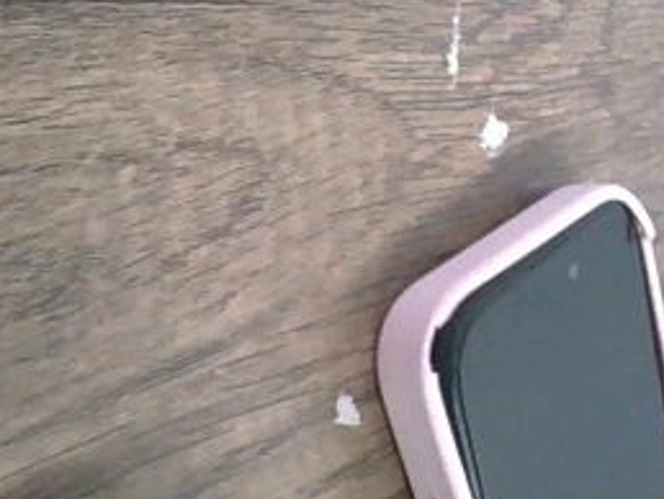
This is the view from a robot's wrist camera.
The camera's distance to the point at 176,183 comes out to 13.6 cm.
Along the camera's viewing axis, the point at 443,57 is 18.2 cm out.
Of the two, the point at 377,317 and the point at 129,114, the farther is the point at 377,317.
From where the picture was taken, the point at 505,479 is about 17.1 cm away.
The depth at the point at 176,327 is 13.5 cm.
